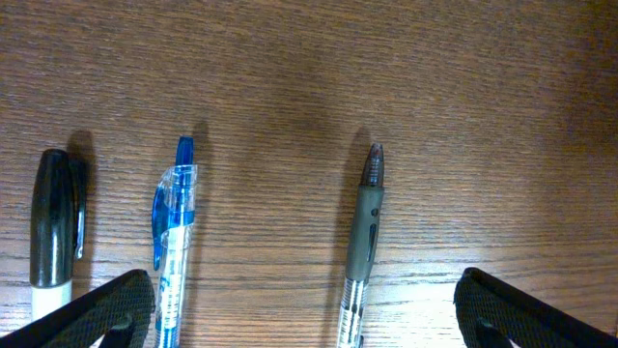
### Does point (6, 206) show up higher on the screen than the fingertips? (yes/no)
Yes

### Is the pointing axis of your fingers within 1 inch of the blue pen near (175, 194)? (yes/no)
No

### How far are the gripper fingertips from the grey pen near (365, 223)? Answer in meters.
About 0.041 meters

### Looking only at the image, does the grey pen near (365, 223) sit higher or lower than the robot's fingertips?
Higher

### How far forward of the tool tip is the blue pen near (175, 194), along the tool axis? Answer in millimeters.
About 31 millimeters

